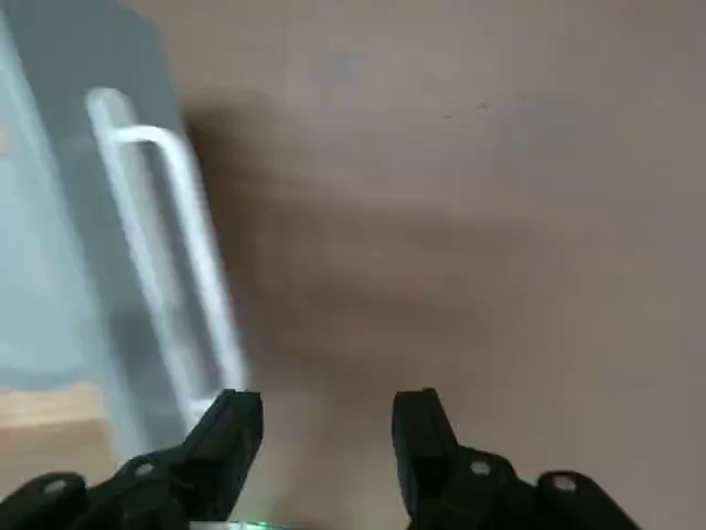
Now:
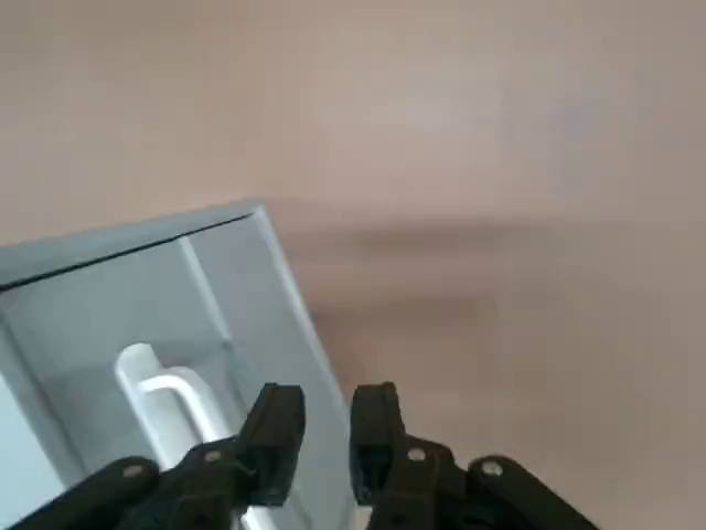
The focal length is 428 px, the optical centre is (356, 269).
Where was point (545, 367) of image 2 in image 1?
[298, 300]
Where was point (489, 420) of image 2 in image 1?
[245, 343]
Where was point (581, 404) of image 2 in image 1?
[326, 339]
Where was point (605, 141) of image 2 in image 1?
[367, 96]
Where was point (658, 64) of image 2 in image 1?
[417, 33]
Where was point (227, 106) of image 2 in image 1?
out of view
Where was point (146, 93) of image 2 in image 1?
out of view
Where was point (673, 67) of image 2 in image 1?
[429, 40]
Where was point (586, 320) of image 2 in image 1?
[336, 262]
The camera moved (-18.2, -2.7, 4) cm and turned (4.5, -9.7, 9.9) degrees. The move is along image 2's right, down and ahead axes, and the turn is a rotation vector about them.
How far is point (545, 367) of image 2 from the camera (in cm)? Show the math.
Match in image 1: (298, 300)
Lens distortion: small
Without the rotation = (298, 300) rotated by (-4.5, 9.7, -9.9) degrees = (379, 337)
Disparity in x = 379 - 545 = -166 px
Pixels from centre = 379 - 356 = 23 px
Depth = (focal length * move right - pixels from centre * move ahead) / disparity = (428 * (-18.2) - 23 * 4) / (-166) = (-7789.6 - 92) / (-166) = -7881.6 / (-166) = 47.5 cm
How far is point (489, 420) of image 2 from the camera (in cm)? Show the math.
Match in image 1: (245, 343)
Lens distortion: small
Without the rotation = (245, 343) rotated by (-4.5, 9.7, -9.9) degrees = (335, 387)
Disparity in x = 335 - 489 = -154 px
Pixels from centre = 335 - 356 = -21 px
Depth = (focal length * move right - pixels from centre * move ahead) / disparity = (428 * (-18.2) - (-21) * 4) / (-154) = (-7789.6 - (-84)) / (-154) = -7705.6 / (-154) = 50.0 cm
